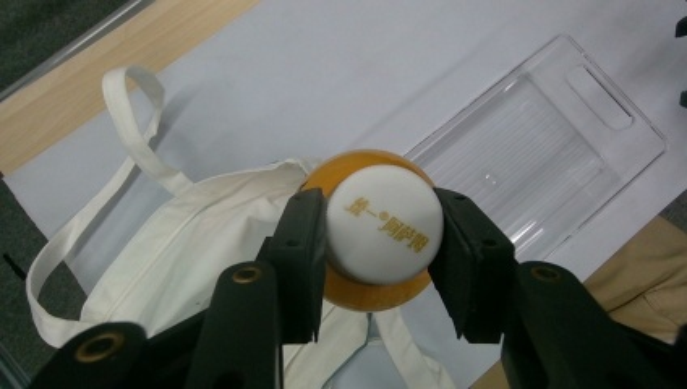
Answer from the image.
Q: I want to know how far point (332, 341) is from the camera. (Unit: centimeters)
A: 29.9 cm
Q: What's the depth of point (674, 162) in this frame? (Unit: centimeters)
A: 41.2 cm
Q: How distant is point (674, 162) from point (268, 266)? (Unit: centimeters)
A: 53.4 cm
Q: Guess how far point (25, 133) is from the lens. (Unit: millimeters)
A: 410 mm
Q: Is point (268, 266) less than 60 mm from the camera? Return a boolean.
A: False
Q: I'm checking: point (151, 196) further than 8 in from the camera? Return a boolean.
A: True
